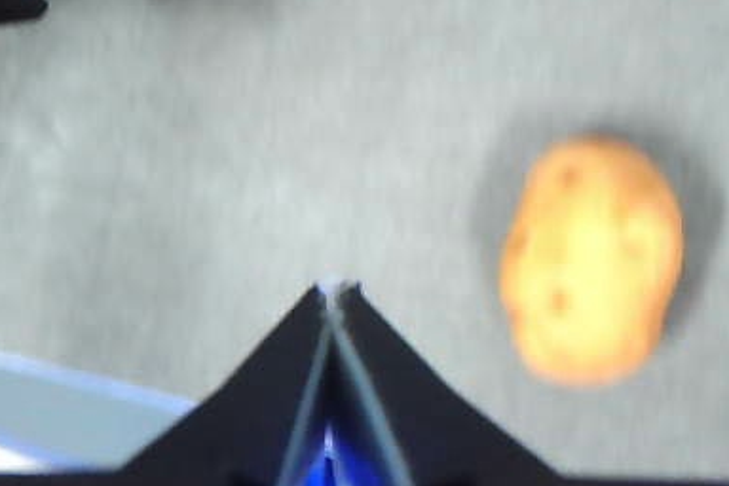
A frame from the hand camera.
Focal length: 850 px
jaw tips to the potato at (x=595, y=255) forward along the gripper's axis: 16 cm
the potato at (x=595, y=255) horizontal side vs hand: right
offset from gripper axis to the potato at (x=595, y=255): 9 cm to the right, 8 cm down
